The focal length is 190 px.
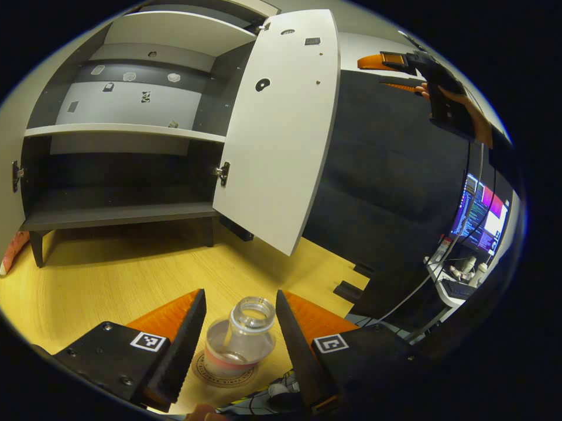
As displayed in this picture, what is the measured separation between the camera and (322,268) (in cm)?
59.9

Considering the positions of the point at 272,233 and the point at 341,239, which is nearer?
the point at 272,233

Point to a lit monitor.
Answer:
[482,217]

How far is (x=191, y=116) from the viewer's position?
0.517 metres

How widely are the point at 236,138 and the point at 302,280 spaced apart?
0.458m

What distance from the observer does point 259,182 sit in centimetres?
34.1

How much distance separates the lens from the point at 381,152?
38.30 inches

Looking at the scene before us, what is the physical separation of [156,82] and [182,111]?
162mm

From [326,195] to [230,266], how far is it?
2.445 feet

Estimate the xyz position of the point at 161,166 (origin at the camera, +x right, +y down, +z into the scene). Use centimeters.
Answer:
(-38.6, -17.0, 51.3)

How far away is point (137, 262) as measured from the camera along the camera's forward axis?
358 mm

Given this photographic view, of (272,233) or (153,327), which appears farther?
(272,233)

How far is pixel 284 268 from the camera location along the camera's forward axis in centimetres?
54.5

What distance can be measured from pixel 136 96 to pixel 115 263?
1.886 feet

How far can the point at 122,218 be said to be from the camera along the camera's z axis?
0.916 ft

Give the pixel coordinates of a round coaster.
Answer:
(206, 377)

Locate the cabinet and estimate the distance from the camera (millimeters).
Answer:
[116, 217], 274 millimeters

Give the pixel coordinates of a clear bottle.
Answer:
[244,338]

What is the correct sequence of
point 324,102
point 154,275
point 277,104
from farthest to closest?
1. point 154,275
2. point 277,104
3. point 324,102

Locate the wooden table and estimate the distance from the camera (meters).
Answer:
(105,286), 0.239 meters

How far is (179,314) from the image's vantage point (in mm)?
89

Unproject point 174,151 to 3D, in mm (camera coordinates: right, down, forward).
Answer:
(-343, -229, 517)
